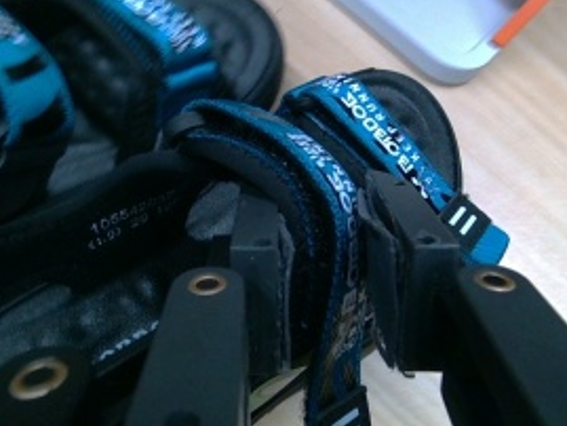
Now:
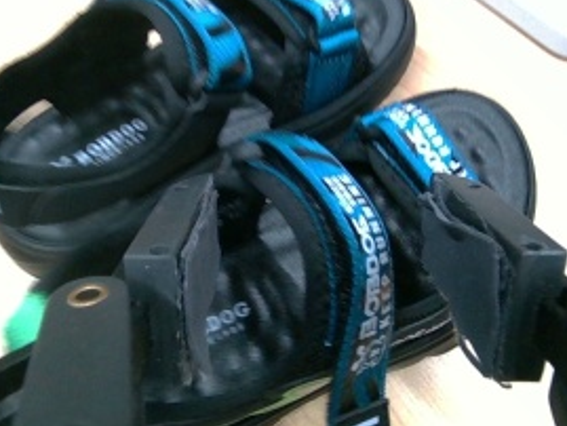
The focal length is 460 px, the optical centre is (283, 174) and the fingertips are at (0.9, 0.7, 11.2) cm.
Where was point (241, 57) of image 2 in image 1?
[57, 102]
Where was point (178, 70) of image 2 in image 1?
out of view
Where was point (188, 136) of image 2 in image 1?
out of view
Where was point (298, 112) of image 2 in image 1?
[147, 150]
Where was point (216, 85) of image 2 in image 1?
[17, 141]
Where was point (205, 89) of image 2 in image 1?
[3, 146]
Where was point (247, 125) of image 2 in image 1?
[88, 163]
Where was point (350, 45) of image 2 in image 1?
[205, 80]
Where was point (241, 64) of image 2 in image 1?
[57, 110]
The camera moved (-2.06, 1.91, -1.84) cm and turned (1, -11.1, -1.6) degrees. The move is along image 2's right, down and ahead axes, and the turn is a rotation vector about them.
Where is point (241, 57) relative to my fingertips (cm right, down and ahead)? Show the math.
Match in image 1: (57, 102)
Lens distortion: small
Without the rotation = (57, 102) rotated by (-1, 11.1, 1.6) degrees = (161, 110)
Parallax in x = 161 − 241 = -80 px
Pixels from centre = 161 − 283 = -122 px
Depth = (focal length × move right − pixels from centre × move ahead) / parallax = (460 × (-2.06) − (-122) × (-1.84)) / (-80) = (-947.6 − 224.48) / (-80) = -1172.08 / (-80) = 14.7 cm
Right of the camera = (x − centre x) × depth / focal length = (241 − 283) × 14.7 / 460 = -1.3 cm
Down from the camera = (y − centre y) × depth / focal length = (57 − 174) × 14.7 / 460 = -3.7 cm
Offset = (right, down, depth) − fingertips = (-1.3, -3.7, 14.7) − (0.9, 0.7, 11.2) = (-2.2, -4.4, 3.5) cm
Between the fingers? no
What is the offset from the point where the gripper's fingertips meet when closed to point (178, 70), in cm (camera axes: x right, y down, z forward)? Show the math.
Match in image 1: out of view, so can't triangulate
Depth by eye ≈ 13.6 cm
Right of the camera = (x − centre x) × depth / focal length = (178 − 283) × 13.6 / 460 = -3.1 cm
Down from the camera = (y − centre y) × depth / focal length = (70 − 174) × 13.6 / 460 = -3.1 cm
Offset = (right, down, depth) − fingertips = (-3.1, -3.1, 13.6) − (0.9, 0.7, 11.2) = (-4.0, -3.8, 2.4) cm
Between the fingers? no
